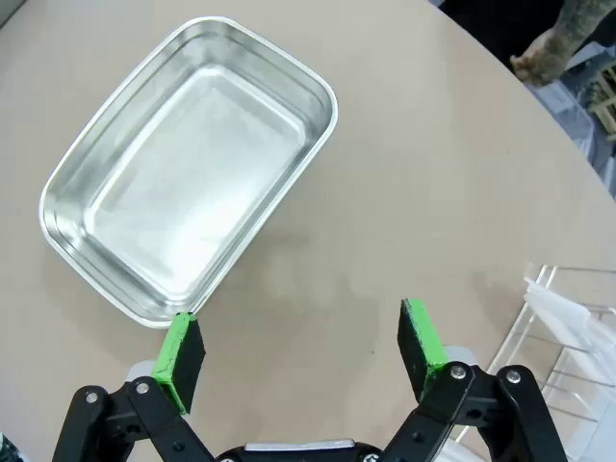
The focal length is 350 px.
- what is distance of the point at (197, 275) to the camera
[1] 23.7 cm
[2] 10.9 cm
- 1
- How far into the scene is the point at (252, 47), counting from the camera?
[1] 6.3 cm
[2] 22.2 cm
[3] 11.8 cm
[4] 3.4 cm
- 2
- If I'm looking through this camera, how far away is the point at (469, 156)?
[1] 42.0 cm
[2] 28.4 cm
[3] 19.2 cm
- 2
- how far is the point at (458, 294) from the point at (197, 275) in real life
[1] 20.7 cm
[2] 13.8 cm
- 1
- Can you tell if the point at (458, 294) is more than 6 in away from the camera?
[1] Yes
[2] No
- 1
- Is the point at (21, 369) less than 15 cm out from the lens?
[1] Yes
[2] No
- 2
